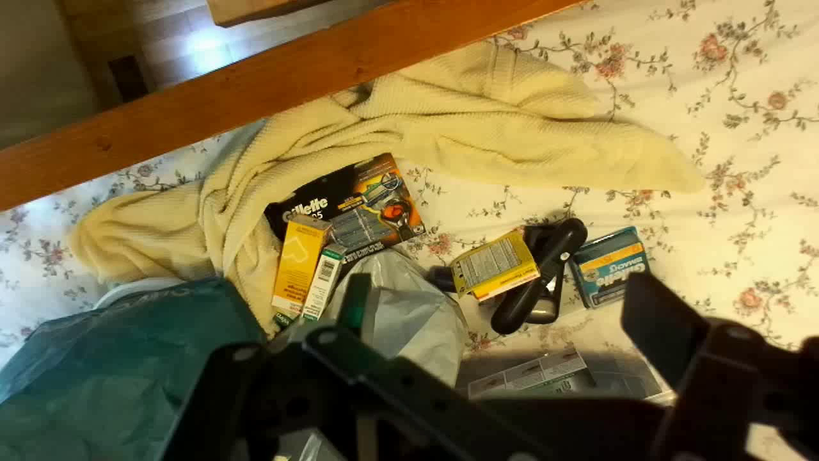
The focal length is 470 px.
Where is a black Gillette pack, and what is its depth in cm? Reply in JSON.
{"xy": [356, 197], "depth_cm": 65.0}
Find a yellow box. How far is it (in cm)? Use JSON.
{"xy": [308, 229], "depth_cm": 62.0}
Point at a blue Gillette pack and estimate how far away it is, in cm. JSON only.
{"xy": [610, 257], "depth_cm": 63.5}
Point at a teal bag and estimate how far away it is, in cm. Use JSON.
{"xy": [98, 378], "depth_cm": 48.8}
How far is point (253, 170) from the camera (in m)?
0.613
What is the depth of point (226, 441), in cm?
8.1
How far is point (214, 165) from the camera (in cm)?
67.1
